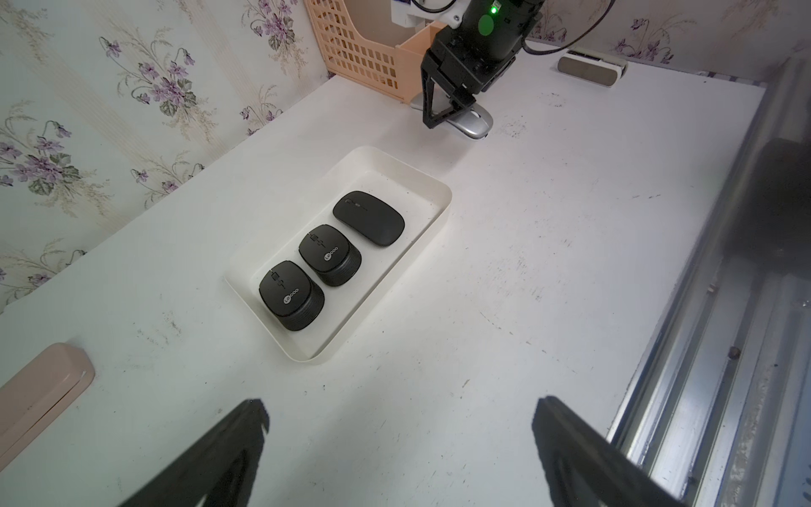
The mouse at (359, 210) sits 399 millimetres from the camera.
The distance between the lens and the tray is 467 millimetres.
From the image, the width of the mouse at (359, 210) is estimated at 56 millimetres.
